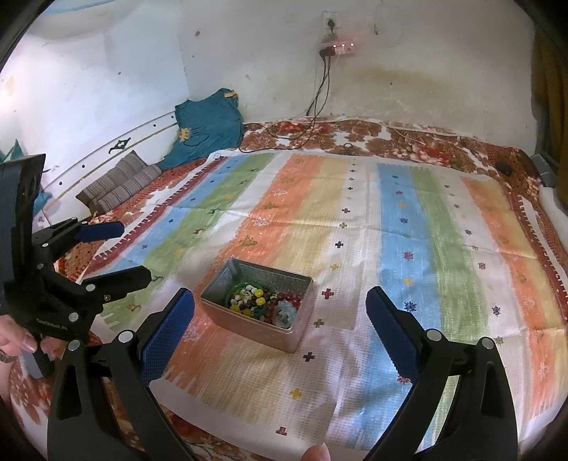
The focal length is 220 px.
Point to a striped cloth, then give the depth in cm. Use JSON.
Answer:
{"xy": [355, 231], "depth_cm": 44.7}

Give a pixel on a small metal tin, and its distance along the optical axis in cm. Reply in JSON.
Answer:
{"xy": [245, 325], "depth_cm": 26.5}

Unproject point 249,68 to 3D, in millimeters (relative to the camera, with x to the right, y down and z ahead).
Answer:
(-190, -914, 957)

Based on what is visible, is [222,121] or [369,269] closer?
[369,269]

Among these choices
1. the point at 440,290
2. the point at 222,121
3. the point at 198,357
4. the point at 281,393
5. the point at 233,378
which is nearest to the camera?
the point at 281,393

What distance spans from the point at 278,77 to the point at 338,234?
3.200 ft

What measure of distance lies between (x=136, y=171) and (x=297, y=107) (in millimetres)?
877

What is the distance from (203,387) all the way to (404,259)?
40.4cm

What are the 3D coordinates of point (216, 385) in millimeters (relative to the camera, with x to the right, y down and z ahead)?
(-91, 207, 231)

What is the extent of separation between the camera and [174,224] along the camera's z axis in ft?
1.822

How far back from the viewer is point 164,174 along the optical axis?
2.858 feet

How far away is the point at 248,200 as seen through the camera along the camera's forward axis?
0.598 m

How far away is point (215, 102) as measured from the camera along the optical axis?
1091 millimetres

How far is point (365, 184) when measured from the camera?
0.597 m

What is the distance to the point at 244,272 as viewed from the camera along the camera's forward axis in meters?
0.353

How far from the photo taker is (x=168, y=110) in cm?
105.4

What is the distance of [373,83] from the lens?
79.4cm

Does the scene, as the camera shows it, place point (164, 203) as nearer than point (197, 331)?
No

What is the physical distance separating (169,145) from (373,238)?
1.220 meters
